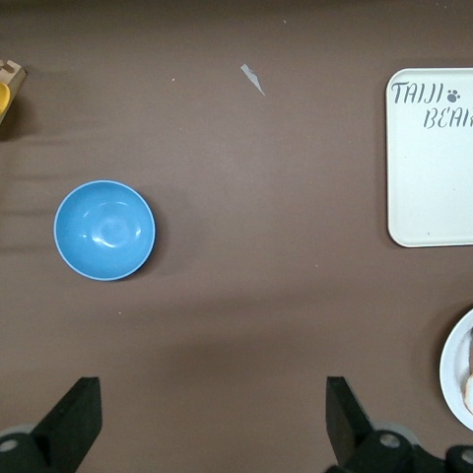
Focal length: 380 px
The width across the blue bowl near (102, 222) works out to 13.3 cm.
